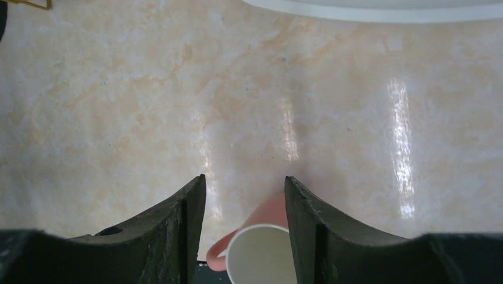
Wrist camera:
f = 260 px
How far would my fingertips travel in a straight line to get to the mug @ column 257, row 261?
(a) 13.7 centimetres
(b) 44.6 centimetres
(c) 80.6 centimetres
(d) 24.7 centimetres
(a)
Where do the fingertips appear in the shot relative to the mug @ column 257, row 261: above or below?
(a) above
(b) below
(a)
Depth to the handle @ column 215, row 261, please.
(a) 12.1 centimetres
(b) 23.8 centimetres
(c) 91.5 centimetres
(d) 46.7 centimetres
(b)
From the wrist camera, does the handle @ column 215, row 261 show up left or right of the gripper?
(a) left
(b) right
(a)
